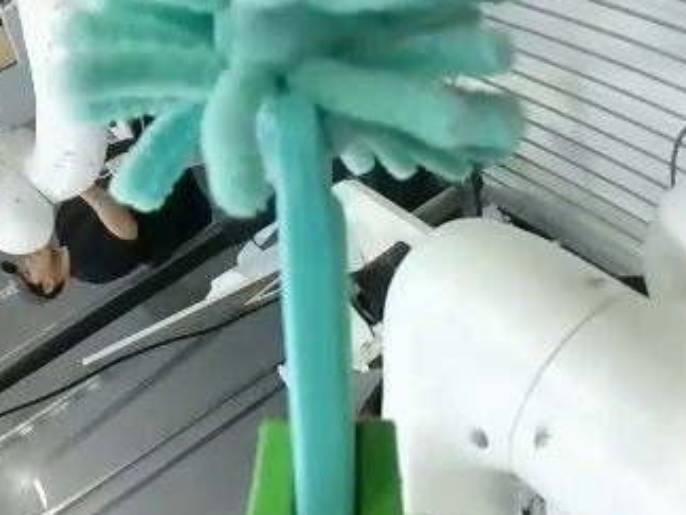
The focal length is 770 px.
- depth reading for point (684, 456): 30 cm
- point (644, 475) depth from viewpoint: 31 cm
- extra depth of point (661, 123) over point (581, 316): 33 cm
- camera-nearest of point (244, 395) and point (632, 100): point (632, 100)
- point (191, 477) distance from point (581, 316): 332 cm
